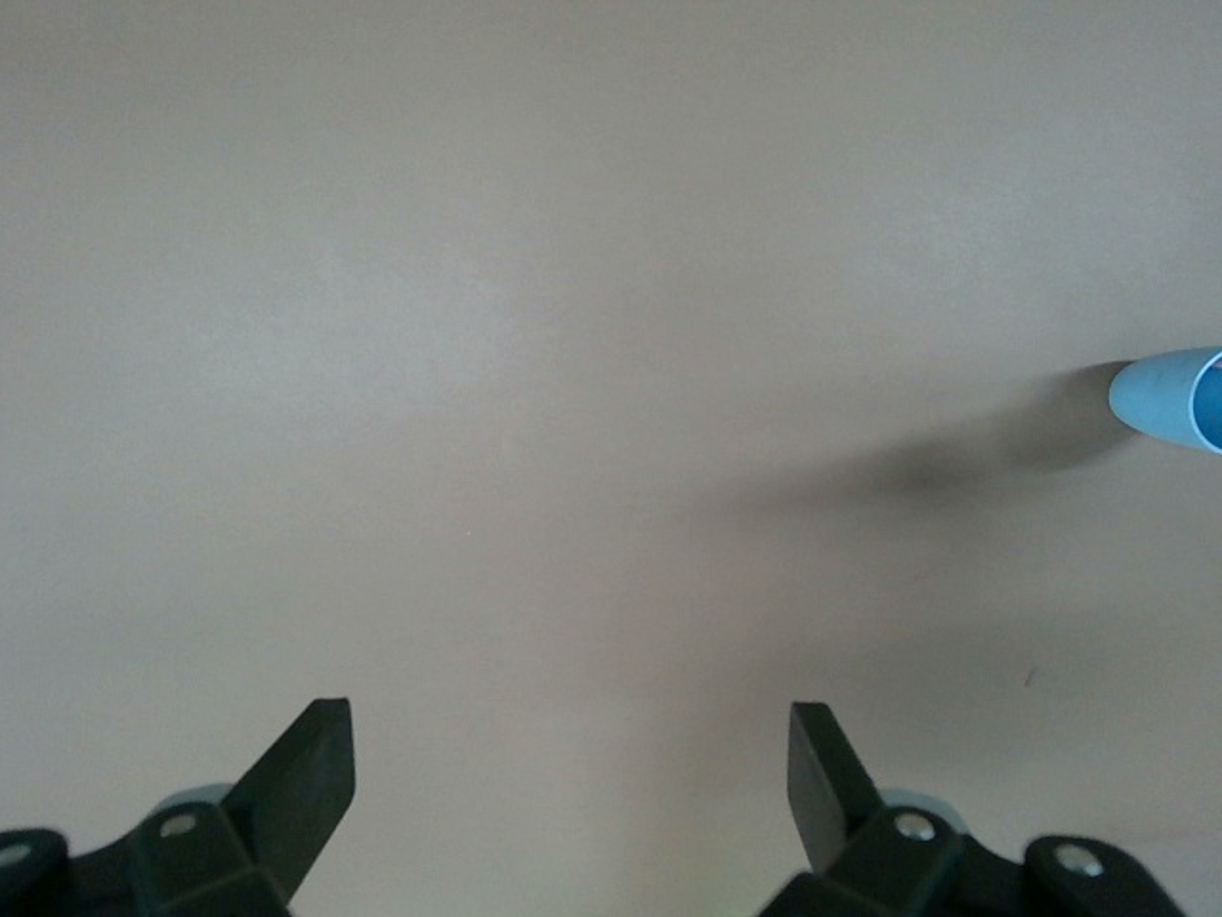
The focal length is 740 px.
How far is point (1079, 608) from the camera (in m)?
0.629
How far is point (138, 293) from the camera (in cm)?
59.1
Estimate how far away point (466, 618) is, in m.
0.631
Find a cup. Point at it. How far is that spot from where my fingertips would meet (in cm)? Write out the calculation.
Where the fingertips would meet: pixel (570, 746), depth ≈ 16.4 cm
Cup: pixel (1169, 400), depth ≈ 52.8 cm
Forward = object depth − fingertip depth = 52.8 − 16.4 = 36.4 cm
Right of the fingertips ≈ 40.9 cm
Down from the fingertips ≈ -11.0 cm
Distance = √(forward² + right² + down²) = √(36.4² + 40.9² + (-11.0)²) = 55.8 cm
